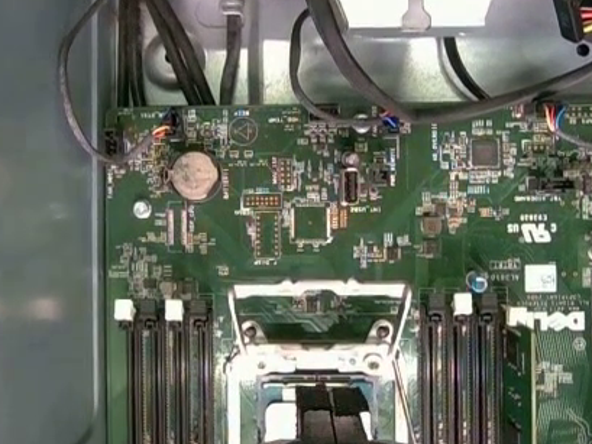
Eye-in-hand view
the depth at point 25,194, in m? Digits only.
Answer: 0.181
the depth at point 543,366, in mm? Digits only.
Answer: 247
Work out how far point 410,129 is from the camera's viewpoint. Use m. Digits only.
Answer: 0.242
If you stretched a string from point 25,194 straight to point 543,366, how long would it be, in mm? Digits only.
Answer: 214
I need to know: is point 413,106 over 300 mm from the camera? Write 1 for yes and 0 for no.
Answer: 0
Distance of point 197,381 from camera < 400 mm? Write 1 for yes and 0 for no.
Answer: 1
